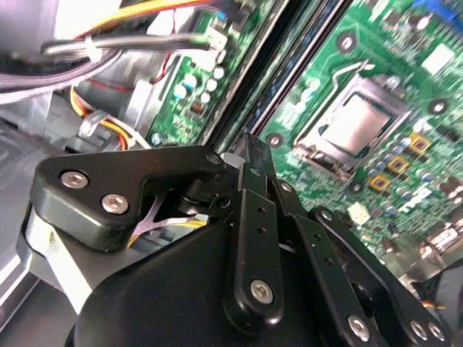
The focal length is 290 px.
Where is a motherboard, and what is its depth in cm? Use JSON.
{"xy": [364, 136], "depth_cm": 19.1}
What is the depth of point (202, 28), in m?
0.166
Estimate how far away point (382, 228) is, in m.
0.239
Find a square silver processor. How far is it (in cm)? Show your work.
Position in the image: (331, 142)
Endpoints: (315, 164), (385, 89)
Size in the image = √((385 − 315)² + (164 − 89)²) = 103 px
Physical size ≈ 6.6 cm
Distance from the camera = focal length × physical size ÷ size in the image = 290 × 6.6 ÷ 103 = 18.6 cm
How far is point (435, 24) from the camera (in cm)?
15.7
